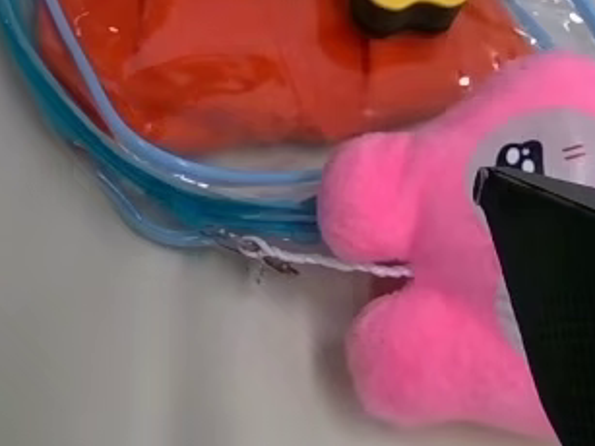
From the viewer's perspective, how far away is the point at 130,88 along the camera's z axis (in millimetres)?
223

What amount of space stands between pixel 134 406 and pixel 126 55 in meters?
0.102

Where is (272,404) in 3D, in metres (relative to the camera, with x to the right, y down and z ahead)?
(-0.007, 0.046, 0.206)

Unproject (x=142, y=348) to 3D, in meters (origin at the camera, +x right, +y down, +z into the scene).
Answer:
(-0.042, 0.033, 0.207)

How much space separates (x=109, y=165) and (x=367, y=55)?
9.3 centimetres

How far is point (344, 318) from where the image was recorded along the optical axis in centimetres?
22.1

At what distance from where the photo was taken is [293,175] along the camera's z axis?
225 mm

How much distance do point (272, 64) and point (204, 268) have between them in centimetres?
6.8

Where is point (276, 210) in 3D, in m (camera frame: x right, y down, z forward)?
(-0.007, -0.004, 0.222)

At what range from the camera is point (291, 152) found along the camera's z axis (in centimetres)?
24.4

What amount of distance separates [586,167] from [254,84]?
96mm

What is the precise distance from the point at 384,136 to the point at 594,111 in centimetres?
5.2

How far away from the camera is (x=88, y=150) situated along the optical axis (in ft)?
0.749

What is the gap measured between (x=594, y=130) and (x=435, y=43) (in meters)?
0.079

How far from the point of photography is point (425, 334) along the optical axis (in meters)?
0.195

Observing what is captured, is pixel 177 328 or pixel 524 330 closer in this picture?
pixel 524 330

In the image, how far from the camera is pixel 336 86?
24.5 cm

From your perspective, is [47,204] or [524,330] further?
[47,204]

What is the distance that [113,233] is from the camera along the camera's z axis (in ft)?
0.722

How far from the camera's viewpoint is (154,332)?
210 millimetres

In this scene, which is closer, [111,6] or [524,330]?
[524,330]
